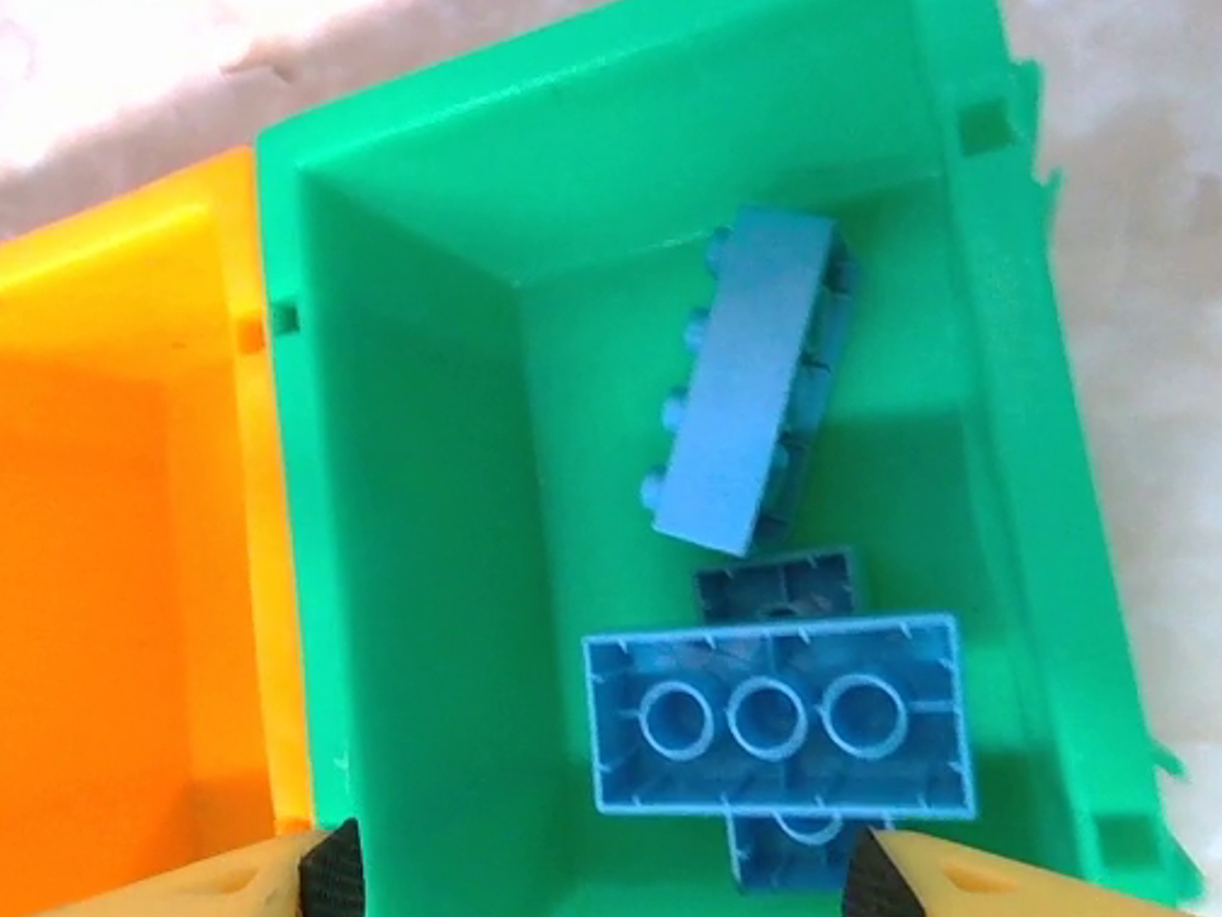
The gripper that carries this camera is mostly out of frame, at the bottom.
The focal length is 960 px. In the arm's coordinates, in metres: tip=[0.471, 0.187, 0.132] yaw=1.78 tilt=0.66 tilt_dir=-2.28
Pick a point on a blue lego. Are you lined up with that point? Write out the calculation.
Blue lego: pixel (748, 414)
Spot straight below the gripper: (781, 756)
Error right in the image ≈ -0.010 m
Error up in the image ≈ 0.060 m
Image right, in the arm's axes = (cos(yaw), sin(yaw)) = (cos(1.78), sin(1.78)) = (-0.208, 0.978)
Image up, in the arm's axes = (-sin(yaw), cos(yaw)) = (-0.978, -0.208)
Move = error right * image right + error up * image up = -0.010 * (-0.208, 0.978) + 0.060 * (-0.978, -0.208) = (-0.057, -0.022) m
New position = tip + move = (0.471, 0.187) + (-0.057, -0.022) = (0.414, 0.165) m
Length of the move = sqrt((-0.057)^2 + (-0.022)^2) = 0.061 m
Lined up (within 0.02 m)? 0.061 >= 0.02, so no
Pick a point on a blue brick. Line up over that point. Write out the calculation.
Blue brick: pixel (814, 584)
Spot straight below the gripper: (781, 756)
Error right in the image ≈ -0.001 m
Error up in the image ≈ 0.029 m
Image right, in the arm's axes = (cos(yaw), sin(yaw)) = (cos(1.78), sin(1.78)) = (-0.208, 0.978)
Image up, in the arm's axes = (-sin(yaw), cos(yaw)) = (-0.978, -0.208)
Move = error right * image right + error up * image up = -0.001 * (-0.208, 0.978) + 0.029 * (-0.978, -0.208) = (-0.028, -0.007) m
New position = tip + move = (0.471, 0.187) + (-0.028, -0.007) = (0.443, 0.180) m
Length of the move = sqrt((-0.028)^2 + (-0.007)^2) = 0.029 m
Lined up before the move (within 0.02 m)? 0.029 >= 0.02, so no
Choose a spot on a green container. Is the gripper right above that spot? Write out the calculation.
Green container: pixel (490, 221)
Spot straight below the gripper: (781, 756)
Error right in the image ≈ -0.061 m
Error up in the image ≈ 0.103 m
Image right, in the arm's axes = (cos(yaw), sin(yaw)) = (cos(1.78), sin(1.78)) = (-0.208, 0.978)
Image up, in the arm's axes = (-sin(yaw), cos(yaw)) = (-0.978, -0.208)
Move = error right * image right + error up * image up = -0.061 * (-0.208, 0.978) + 0.103 * (-0.978, -0.208) = (-0.088, -0.081) m
New position = tip + move = (0.471, 0.187) + (-0.088, -0.081) = (0.383, 0.106) m
Length of the move = sqrt((-0.088)^2 + (-0.081)^2) = 0.120 m
Lined up (within 0.02 m)? 0.120 >= 0.02, so no
